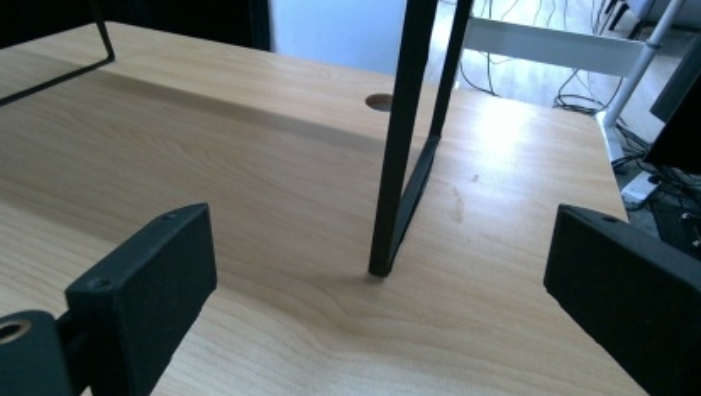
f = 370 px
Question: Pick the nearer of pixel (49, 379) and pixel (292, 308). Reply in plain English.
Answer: The nearer one is pixel (49, 379).

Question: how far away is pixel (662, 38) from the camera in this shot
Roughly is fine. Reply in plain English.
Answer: Roughly 1.5 meters from the viewpoint.

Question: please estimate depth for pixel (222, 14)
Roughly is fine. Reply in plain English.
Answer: About 1.5 meters from the camera.

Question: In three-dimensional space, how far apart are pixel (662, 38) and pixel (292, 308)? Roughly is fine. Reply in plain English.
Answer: Straight line: 1.9 meters.

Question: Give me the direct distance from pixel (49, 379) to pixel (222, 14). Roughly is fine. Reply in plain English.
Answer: approx 1.7 meters

